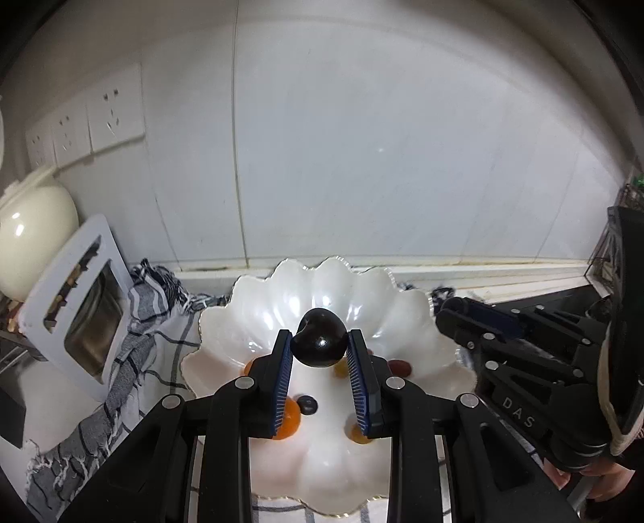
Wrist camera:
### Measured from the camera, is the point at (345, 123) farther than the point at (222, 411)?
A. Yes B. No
A. Yes

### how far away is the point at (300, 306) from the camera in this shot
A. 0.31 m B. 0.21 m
A. 0.31 m

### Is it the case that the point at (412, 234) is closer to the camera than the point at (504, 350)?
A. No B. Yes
A. No

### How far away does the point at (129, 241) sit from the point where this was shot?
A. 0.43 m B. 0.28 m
B. 0.28 m

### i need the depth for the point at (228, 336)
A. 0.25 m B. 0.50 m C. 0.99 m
A. 0.25 m

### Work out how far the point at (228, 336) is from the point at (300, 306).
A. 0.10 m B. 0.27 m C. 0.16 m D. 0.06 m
A. 0.10 m

